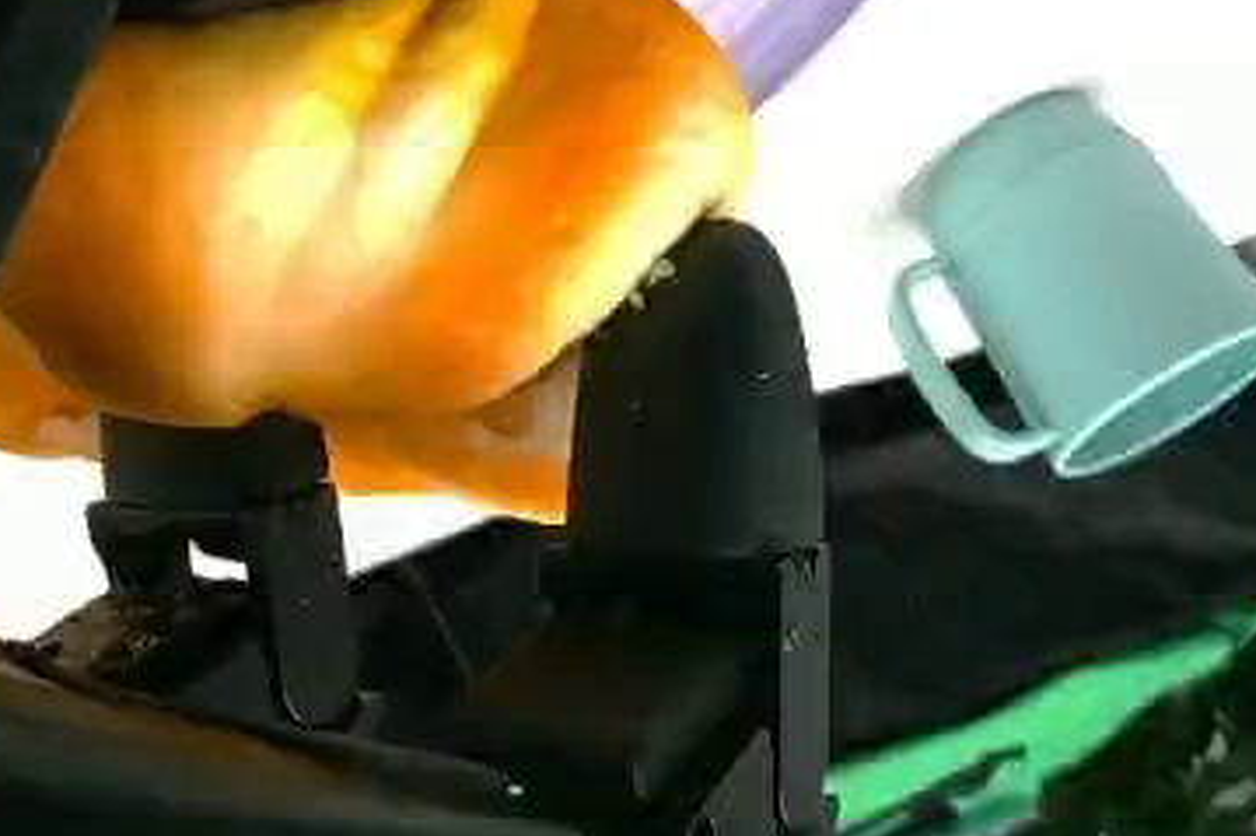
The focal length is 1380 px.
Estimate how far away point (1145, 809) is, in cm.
373.0
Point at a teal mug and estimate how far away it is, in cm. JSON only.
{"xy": [1124, 323], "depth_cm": 37.1}
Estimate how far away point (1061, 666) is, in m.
0.876
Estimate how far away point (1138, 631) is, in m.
0.901
